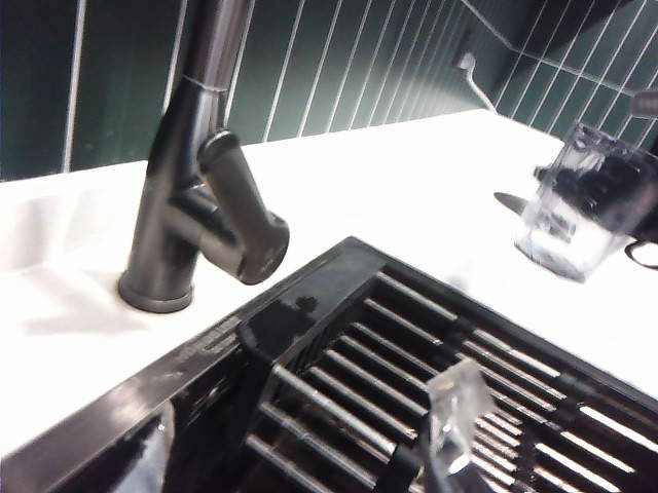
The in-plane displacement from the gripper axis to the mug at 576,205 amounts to 19.0 cm to the right and 6.8 cm down.
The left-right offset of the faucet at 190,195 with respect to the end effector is 7.5 cm to the left.
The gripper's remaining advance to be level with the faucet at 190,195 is 17.8 cm.
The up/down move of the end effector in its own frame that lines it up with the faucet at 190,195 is 2.2 cm down.
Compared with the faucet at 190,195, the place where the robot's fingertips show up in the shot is lower.
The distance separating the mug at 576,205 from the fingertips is 33.7 cm.
